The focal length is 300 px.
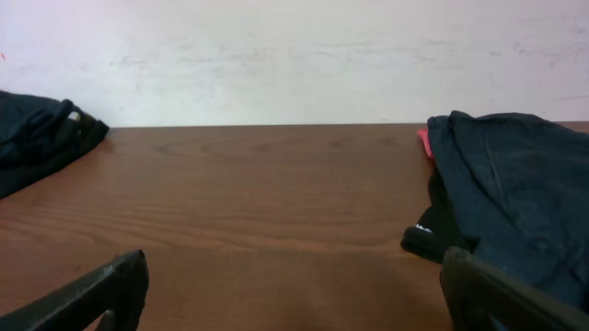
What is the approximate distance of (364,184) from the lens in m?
0.429

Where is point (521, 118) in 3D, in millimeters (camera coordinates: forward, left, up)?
(461, -358, 72)

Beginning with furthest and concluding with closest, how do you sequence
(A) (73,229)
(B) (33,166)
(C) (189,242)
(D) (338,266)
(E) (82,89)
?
1. (E) (82,89)
2. (B) (33,166)
3. (A) (73,229)
4. (C) (189,242)
5. (D) (338,266)

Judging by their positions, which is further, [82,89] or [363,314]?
[82,89]

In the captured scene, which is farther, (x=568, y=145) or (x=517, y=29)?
(x=517, y=29)

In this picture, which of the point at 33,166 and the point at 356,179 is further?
the point at 33,166

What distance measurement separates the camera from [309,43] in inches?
21.49

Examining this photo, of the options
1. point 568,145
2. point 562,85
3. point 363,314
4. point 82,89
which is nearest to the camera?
point 363,314

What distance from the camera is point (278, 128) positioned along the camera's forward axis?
62.1cm

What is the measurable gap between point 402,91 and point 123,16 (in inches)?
21.60

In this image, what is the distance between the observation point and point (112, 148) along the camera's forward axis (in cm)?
58.7

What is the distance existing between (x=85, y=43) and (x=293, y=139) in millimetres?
463

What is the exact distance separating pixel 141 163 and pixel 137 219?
168 millimetres

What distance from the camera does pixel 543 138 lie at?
432mm

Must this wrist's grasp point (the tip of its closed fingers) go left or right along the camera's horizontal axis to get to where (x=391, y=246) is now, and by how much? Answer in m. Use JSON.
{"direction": "right", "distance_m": 0.109}

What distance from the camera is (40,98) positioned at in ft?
2.088

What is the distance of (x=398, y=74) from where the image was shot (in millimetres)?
556

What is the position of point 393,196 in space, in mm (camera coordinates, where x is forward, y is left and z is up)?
(399, -136, -43)

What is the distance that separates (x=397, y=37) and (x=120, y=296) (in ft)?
1.850

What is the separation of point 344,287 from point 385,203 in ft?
0.468

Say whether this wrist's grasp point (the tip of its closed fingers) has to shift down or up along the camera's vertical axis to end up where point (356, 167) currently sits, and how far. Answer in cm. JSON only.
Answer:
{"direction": "up", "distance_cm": 2.9}

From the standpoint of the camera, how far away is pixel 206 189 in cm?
44.3

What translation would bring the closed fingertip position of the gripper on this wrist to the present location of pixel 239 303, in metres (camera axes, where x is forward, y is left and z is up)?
(0.181, 0.048, -0.095)

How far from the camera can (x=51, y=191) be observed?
466 millimetres

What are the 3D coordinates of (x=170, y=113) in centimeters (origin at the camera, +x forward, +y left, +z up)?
(65.2, 26.5, 11.1)

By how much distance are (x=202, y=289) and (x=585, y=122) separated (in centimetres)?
71.3

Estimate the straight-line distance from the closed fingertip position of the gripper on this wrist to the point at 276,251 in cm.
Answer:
24.3
